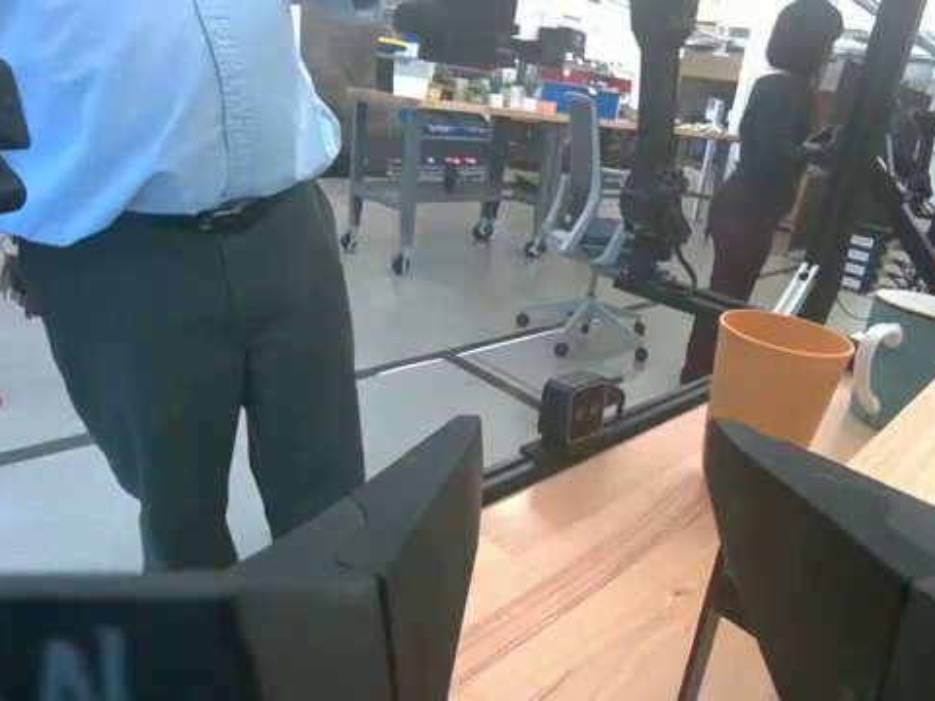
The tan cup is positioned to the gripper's right.
